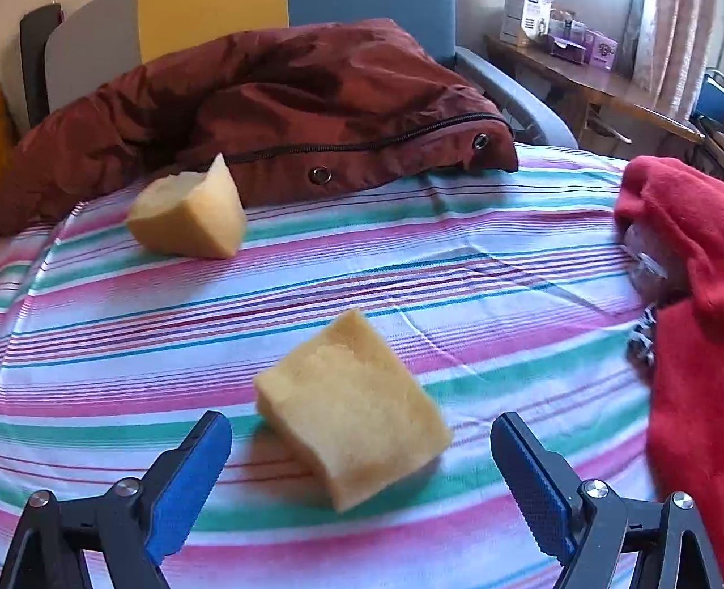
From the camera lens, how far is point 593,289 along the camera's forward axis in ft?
0.663

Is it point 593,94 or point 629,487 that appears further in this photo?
point 593,94

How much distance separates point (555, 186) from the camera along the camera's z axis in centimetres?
27.5

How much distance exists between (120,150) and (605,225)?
0.455 meters

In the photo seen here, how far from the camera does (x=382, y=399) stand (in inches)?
5.15

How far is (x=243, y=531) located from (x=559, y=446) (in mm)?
153

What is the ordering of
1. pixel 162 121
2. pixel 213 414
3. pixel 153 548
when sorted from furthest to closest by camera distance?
pixel 162 121
pixel 213 414
pixel 153 548

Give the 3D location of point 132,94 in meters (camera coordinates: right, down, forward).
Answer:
(-0.212, -0.192, 0.233)

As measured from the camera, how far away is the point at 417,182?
0.881 feet

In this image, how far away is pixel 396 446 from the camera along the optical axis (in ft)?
0.407

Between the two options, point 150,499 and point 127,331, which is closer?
point 150,499

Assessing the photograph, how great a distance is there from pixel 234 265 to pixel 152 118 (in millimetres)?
201

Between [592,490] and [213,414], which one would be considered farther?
[213,414]

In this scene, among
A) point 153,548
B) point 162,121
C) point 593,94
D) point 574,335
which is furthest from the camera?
point 593,94

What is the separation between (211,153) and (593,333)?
11.80 inches

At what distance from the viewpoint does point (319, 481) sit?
135 mm

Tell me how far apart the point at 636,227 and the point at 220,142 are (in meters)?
0.333

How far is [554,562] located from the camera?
0.102 metres

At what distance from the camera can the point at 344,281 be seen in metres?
0.206

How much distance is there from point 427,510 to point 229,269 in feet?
0.592

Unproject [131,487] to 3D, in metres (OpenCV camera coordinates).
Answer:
(-0.058, 0.047, 0.063)

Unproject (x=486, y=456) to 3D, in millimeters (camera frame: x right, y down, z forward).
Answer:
(58, 74, 141)

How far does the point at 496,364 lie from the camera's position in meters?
0.171
